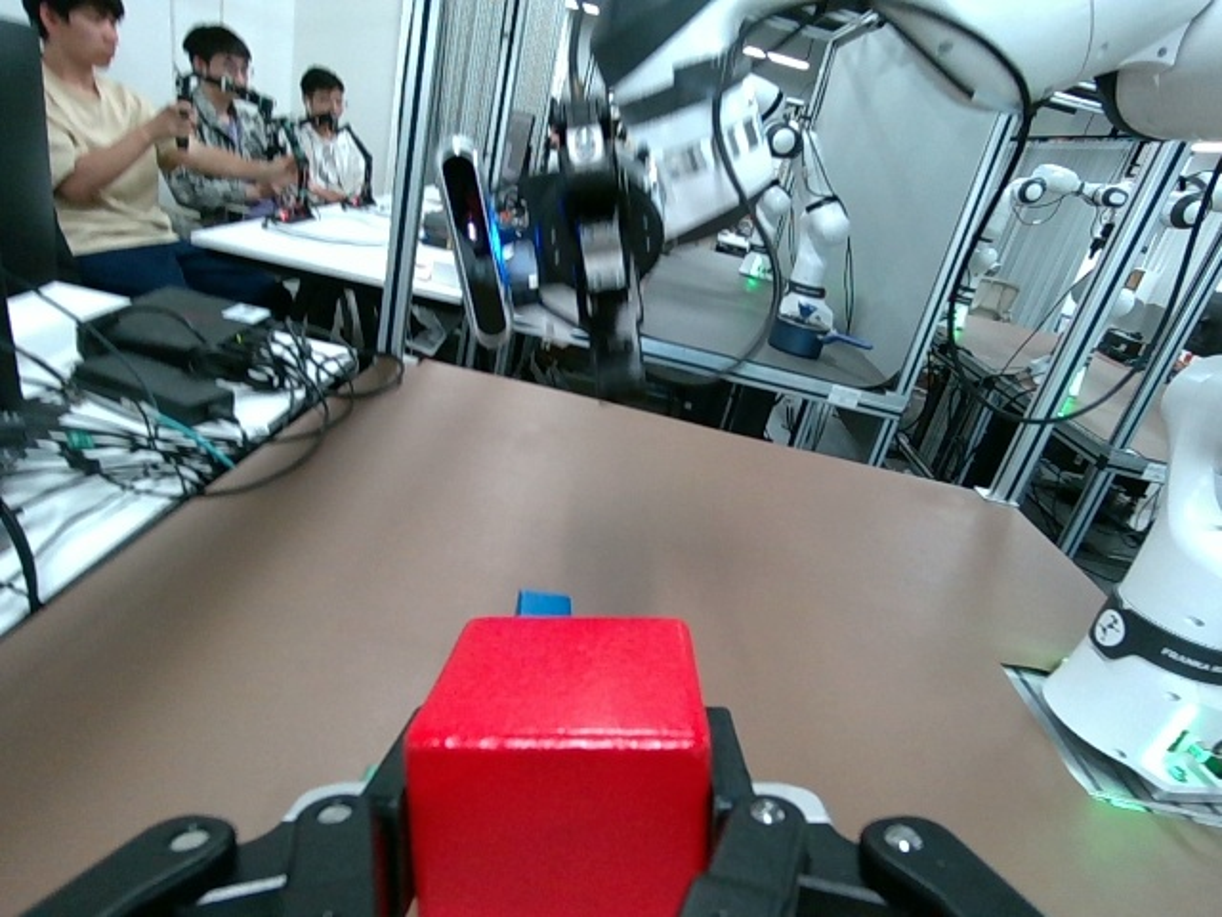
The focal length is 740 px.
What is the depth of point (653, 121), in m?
0.478
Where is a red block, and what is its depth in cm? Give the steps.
Position in the image: (558, 740)
Edges: (407, 767), (709, 767)
Size in pixels = 709 - 407 = 302 px
Actual size ≈ 4.8 cm
Distance from the camera = focal length * actual size / size in pixels = 740 * 4.8 / 302 = 11.8 cm
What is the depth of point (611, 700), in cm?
12.7
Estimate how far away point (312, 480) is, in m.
0.906
